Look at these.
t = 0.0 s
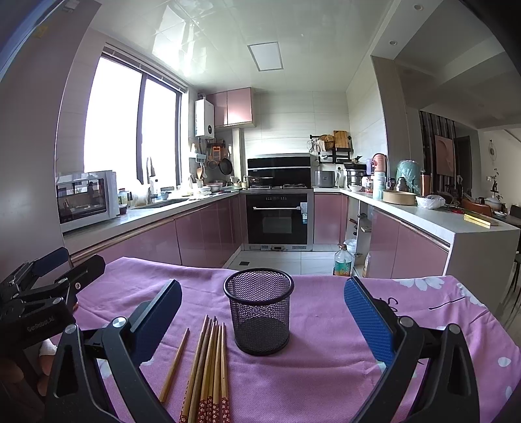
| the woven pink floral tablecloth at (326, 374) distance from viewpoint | 7.2 inches |
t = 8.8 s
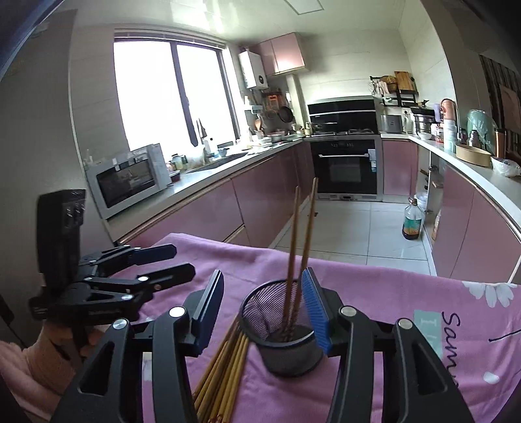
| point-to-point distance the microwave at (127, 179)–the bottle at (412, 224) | 75.3 inches |
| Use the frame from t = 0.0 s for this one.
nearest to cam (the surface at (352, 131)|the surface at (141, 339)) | the surface at (141, 339) |
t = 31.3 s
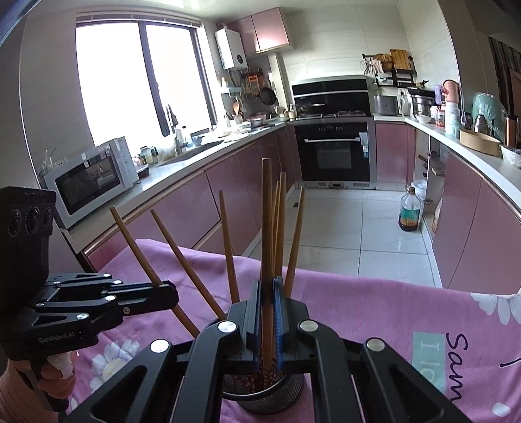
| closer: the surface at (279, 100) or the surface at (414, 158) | the surface at (414, 158) |
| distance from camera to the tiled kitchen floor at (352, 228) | 62.7 inches |
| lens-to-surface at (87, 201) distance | 26.6 inches |
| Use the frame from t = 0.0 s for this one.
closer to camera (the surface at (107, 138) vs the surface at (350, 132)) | the surface at (107, 138) |
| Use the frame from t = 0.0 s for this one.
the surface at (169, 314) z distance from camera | 3.6 inches |
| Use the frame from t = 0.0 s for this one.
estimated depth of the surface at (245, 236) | 100.3 inches |
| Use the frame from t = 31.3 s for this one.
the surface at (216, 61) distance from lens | 74.8 inches |
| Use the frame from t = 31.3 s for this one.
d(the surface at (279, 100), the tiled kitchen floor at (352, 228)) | 72.1 inches |
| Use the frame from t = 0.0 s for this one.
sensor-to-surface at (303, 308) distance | 12.8 inches |
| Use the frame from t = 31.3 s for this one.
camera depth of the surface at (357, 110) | 80.4 inches |
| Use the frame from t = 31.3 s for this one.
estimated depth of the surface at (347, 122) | 72.8 inches |
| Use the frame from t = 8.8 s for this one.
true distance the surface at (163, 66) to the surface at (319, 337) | 80.6 inches |
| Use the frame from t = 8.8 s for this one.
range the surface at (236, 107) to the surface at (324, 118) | 43.9 inches |
